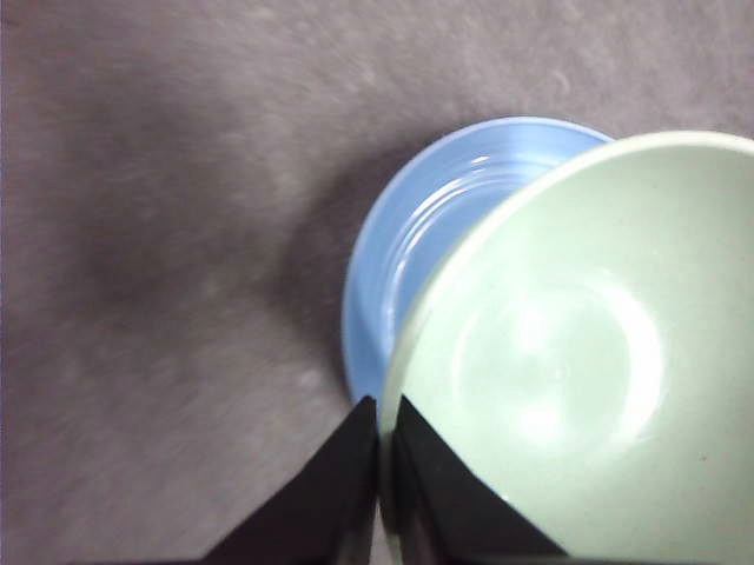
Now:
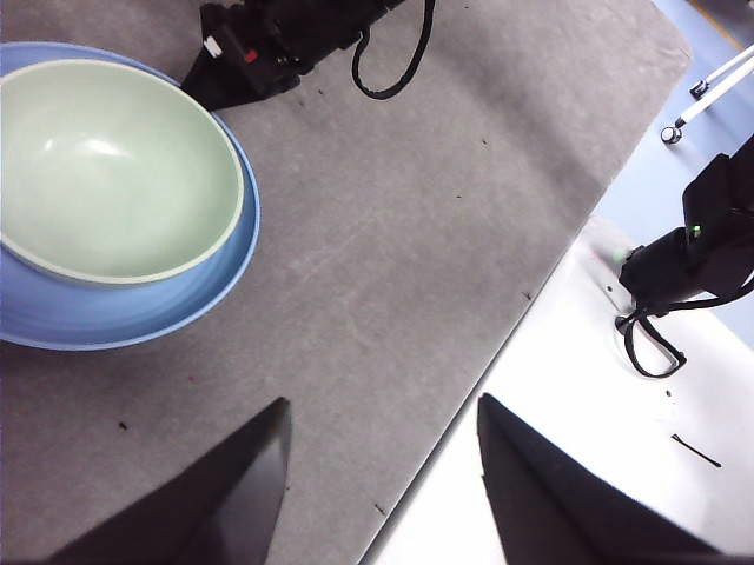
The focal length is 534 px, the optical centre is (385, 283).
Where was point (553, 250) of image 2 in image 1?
out of view
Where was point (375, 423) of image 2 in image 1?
out of view
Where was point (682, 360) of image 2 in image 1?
out of view
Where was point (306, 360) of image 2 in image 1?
out of view
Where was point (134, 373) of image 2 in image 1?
out of view
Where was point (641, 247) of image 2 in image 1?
out of view
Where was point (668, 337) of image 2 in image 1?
out of view
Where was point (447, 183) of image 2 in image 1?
out of view
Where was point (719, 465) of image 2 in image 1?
out of view
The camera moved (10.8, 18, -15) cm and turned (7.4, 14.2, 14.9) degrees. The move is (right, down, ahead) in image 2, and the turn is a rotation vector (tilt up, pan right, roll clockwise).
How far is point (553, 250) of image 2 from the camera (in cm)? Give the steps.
Match in image 1: out of view, so can't triangulate
Depth by eye ~ 49.9 cm
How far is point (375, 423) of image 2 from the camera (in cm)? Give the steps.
Match in image 1: out of view, so can't triangulate
Depth by eye ~ 35.6 cm
